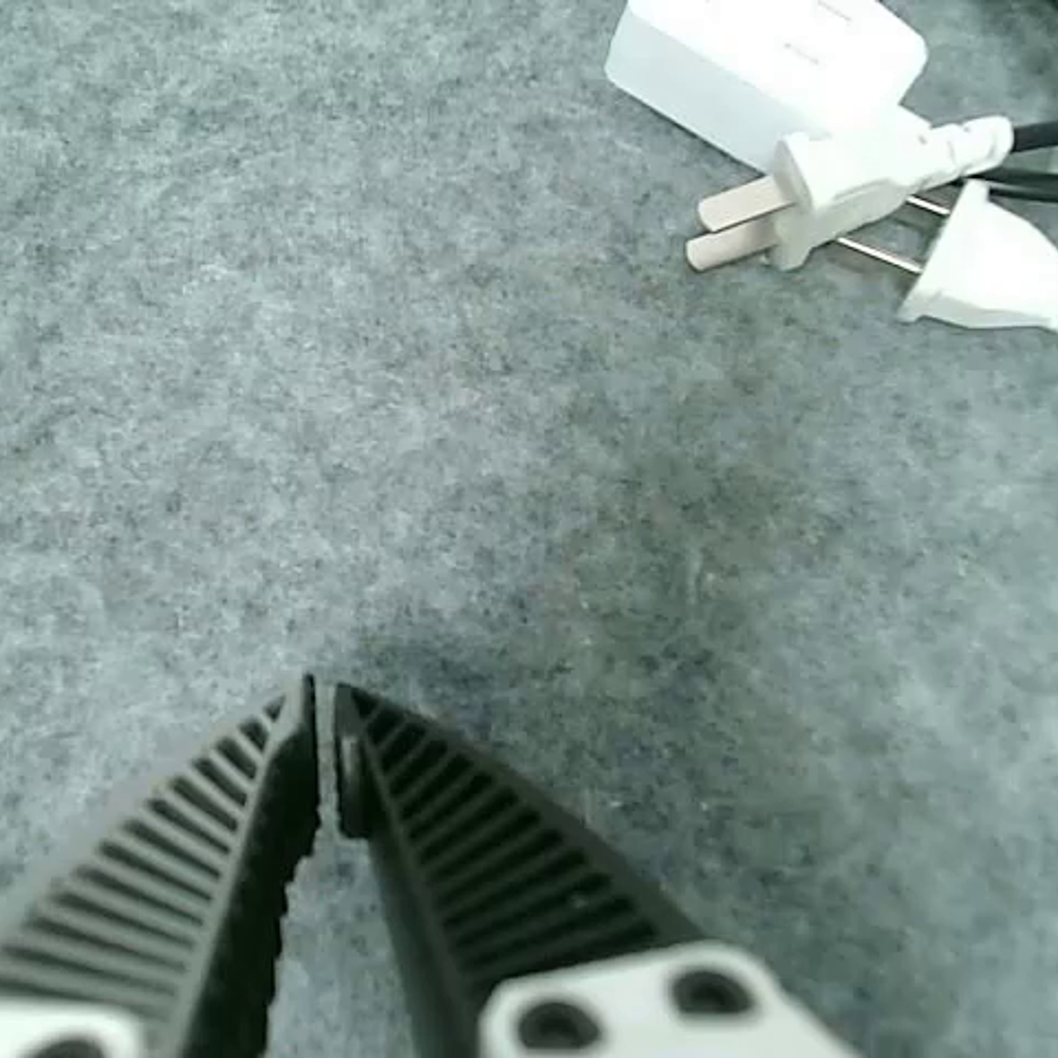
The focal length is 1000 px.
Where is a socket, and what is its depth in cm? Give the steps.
Location: (768, 60)
Opposite edges: (616, 84), (911, 84)
Size in the image = 911 - 616 = 295 px
Physical size ≈ 4.7 cm
Distance from the camera = focal length × physical size / size in the image = 1000 × 4.7 / 295 = 15.9 cm
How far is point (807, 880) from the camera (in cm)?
15.4
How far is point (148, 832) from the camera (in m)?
0.097
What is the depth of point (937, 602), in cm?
16.1
